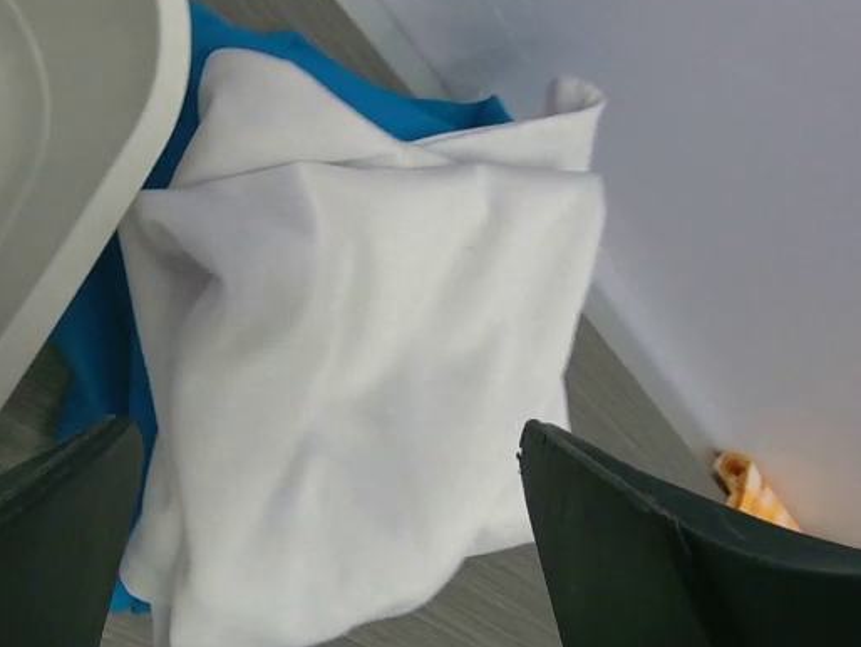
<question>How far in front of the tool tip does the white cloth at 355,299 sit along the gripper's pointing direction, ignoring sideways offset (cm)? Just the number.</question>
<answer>7.5</answer>
